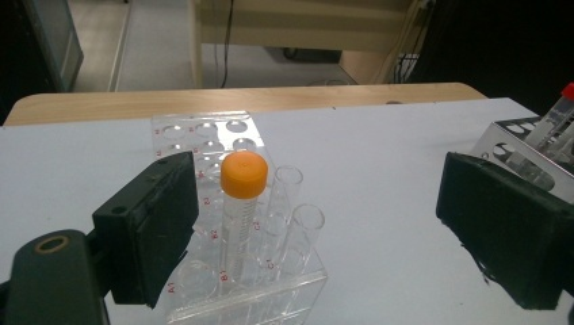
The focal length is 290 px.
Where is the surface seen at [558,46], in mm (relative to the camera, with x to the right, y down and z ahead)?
(904, -381, 966)

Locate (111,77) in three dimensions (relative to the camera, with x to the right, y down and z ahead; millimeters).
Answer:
(-996, -481, 1671)

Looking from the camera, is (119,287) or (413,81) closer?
(119,287)

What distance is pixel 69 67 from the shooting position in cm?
140.3

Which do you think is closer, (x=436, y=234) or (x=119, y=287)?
(x=119, y=287)

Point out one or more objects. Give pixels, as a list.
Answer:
- clear plastic rack (202, 136)

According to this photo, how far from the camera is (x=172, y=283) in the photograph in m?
0.14

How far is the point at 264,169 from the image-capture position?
0.433 feet

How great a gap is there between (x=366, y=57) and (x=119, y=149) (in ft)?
6.40

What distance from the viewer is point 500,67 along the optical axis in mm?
1155

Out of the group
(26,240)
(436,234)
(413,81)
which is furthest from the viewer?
(413,81)

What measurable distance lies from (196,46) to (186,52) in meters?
0.75

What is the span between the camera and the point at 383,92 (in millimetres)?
545

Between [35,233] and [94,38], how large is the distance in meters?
2.34

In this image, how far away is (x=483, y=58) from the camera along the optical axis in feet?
3.99

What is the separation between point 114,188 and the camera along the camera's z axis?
0.844ft

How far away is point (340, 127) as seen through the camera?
0.39 metres

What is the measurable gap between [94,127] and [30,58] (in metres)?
1.08
